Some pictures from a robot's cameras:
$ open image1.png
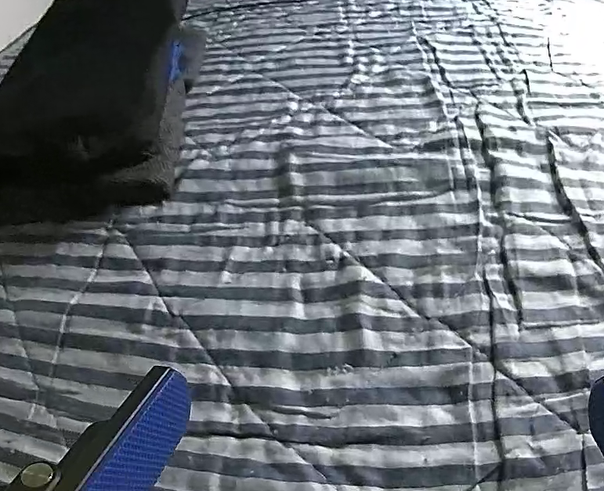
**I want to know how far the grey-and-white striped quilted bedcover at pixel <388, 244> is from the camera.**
32.5 cm

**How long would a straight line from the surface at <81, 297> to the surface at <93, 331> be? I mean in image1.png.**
3.8 cm

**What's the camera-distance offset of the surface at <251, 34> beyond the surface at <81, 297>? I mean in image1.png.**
27.9 cm

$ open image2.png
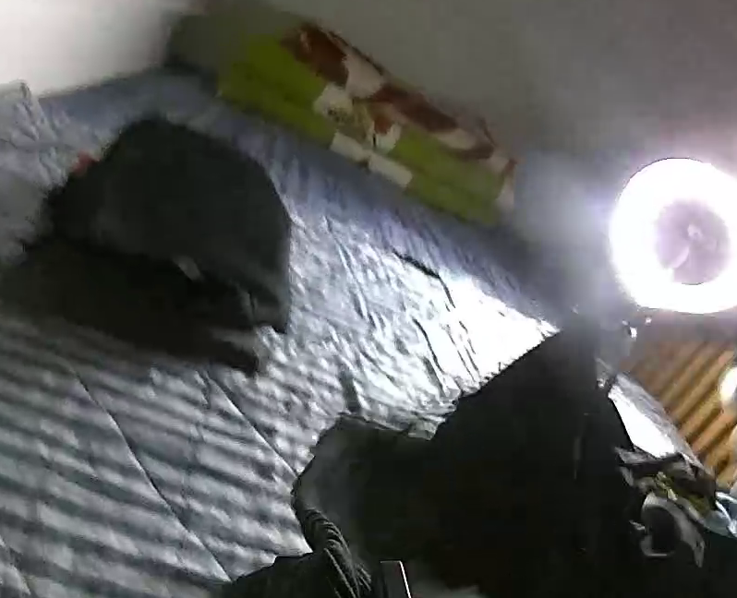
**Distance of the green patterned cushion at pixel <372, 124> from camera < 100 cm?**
No

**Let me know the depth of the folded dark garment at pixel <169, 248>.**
37.8 cm

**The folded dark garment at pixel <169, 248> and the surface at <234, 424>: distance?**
13.6 cm

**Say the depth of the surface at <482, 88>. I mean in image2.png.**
168.5 cm

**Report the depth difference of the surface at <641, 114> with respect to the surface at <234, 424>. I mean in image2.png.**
121.9 cm

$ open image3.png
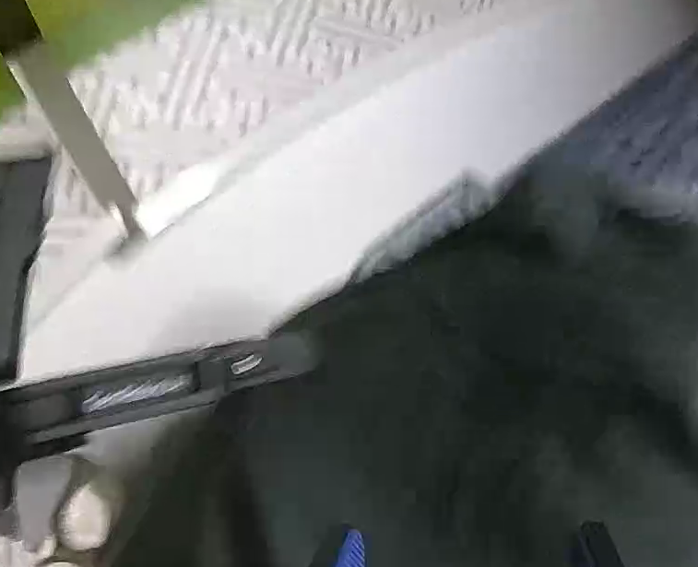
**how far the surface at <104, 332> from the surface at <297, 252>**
20.7 cm

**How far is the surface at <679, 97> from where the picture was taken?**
72.6 cm

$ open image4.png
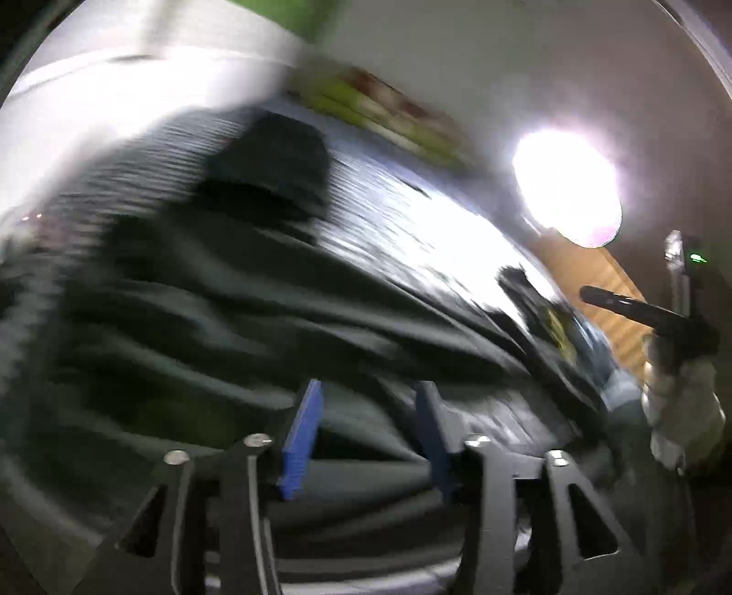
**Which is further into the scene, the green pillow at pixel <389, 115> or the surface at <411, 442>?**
The green pillow at pixel <389, 115>

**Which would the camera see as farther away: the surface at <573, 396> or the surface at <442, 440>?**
The surface at <573, 396>

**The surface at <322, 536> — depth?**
14.1 cm

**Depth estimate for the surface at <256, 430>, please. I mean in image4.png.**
17.3 cm

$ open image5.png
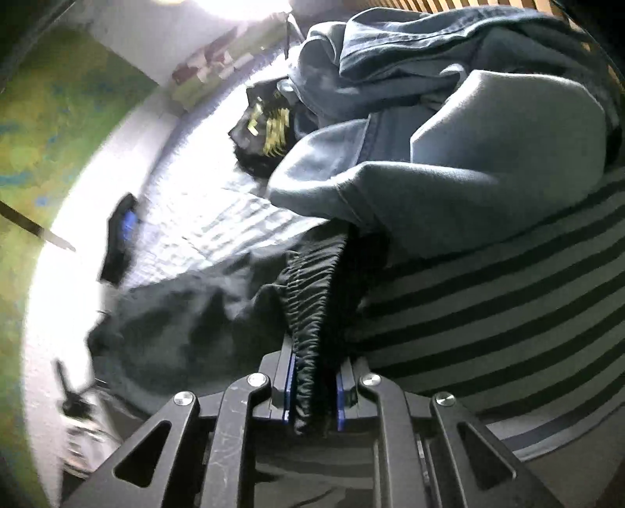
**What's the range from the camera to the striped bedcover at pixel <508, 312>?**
10.2 cm

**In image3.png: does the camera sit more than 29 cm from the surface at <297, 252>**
Yes

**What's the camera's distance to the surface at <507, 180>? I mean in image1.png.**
34.8 cm

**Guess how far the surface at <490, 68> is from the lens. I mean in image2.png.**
165.3 cm

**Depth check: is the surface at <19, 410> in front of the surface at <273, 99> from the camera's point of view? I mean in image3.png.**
Yes

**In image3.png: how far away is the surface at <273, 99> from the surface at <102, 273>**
22.1 cm

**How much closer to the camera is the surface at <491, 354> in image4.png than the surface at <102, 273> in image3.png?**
12.6 cm

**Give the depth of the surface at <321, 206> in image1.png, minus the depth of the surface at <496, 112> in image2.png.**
-135.5 cm

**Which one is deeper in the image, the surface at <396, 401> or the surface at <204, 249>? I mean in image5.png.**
The surface at <204, 249>

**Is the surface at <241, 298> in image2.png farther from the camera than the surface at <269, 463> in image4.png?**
Yes

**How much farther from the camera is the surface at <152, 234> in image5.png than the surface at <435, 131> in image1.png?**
6.9 cm

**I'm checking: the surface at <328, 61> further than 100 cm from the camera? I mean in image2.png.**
Yes

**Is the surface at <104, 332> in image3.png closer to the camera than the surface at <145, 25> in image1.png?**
No

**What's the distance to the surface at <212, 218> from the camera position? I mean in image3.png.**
52.9 cm

